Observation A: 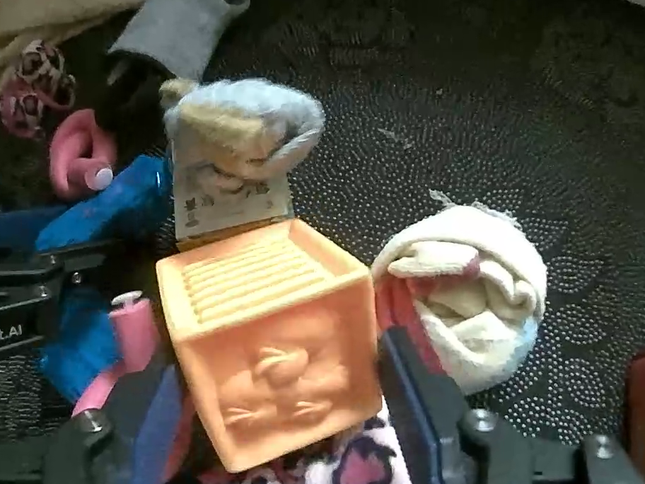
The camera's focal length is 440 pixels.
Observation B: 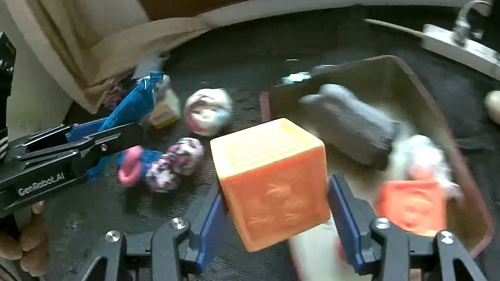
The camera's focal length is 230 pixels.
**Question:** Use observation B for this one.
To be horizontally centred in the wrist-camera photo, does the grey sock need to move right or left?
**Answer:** Left

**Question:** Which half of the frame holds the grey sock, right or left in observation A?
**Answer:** Left

